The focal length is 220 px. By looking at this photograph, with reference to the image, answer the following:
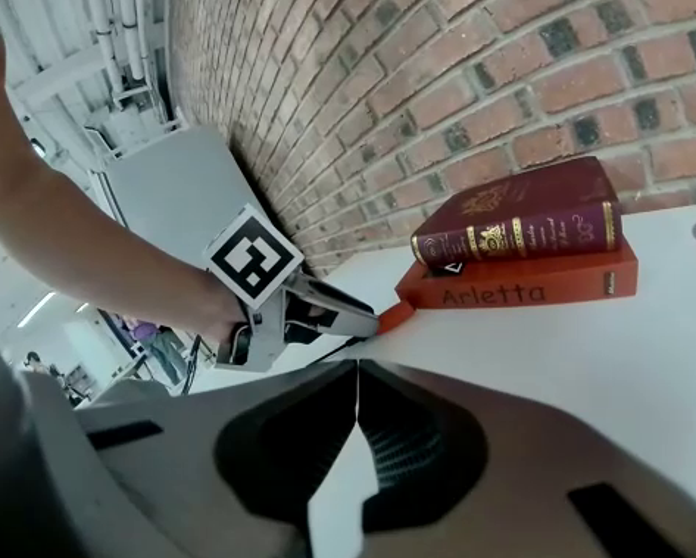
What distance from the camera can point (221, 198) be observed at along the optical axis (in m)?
0.791

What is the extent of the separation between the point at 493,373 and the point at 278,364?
31.0cm

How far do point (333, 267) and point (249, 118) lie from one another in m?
0.664

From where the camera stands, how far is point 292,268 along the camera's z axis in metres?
0.189

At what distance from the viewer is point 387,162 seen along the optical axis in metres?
0.405

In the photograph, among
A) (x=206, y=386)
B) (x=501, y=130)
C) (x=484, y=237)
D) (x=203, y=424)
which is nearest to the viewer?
(x=203, y=424)

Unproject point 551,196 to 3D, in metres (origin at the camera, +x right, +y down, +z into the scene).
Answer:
(0.194, -0.074, 0.156)

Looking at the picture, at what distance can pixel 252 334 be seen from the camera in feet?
0.668

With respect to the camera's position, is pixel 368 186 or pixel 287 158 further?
pixel 287 158

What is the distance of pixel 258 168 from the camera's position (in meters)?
0.855

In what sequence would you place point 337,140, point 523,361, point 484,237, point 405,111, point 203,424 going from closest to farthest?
point 203,424 → point 523,361 → point 484,237 → point 405,111 → point 337,140

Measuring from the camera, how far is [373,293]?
399 millimetres

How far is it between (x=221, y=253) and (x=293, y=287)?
0.230 feet

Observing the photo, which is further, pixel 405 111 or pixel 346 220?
pixel 346 220

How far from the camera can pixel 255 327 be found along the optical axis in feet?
0.636

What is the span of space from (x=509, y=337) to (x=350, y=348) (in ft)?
0.618

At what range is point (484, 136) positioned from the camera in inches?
9.84

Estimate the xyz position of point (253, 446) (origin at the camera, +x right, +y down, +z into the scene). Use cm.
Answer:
(-2.2, 4.0, 4.5)

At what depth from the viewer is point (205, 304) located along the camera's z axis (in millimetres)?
188

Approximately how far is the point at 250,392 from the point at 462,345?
0.194 metres

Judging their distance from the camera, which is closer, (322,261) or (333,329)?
(333,329)

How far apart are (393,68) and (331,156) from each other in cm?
26.9

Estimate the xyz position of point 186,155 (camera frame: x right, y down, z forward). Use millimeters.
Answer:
(-656, -474, 700)
